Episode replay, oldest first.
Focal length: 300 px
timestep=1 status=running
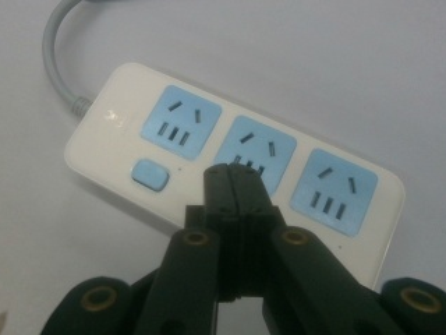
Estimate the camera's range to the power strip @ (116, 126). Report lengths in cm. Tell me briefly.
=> 16 cm from the camera.
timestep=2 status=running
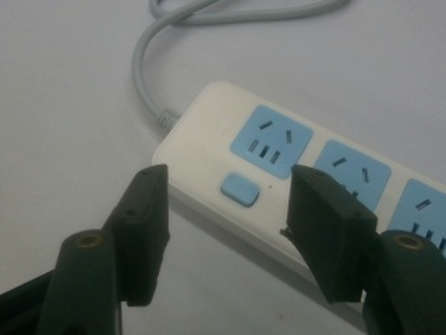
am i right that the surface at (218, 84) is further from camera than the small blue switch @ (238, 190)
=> yes
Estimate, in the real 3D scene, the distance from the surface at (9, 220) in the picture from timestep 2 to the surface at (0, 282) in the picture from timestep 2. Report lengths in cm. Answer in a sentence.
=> It comes to 4 cm.
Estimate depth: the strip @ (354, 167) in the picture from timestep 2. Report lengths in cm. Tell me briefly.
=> Roughly 16 cm from the viewpoint.
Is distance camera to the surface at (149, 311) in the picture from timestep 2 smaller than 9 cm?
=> no
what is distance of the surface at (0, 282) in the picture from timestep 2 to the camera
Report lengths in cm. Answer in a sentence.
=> The surface at (0, 282) in the picture from timestep 2 sits about 16 cm away.
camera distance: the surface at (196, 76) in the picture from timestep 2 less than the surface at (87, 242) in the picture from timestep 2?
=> no
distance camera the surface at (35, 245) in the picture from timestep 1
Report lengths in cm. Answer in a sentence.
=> Its depth is about 17 cm.
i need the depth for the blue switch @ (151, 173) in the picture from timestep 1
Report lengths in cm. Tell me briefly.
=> Roughly 15 cm from the viewpoint.
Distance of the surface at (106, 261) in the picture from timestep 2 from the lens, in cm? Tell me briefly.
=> Estimated at 6 cm.
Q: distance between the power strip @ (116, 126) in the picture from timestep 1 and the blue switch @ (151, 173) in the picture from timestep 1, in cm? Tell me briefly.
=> Just about 3 cm.
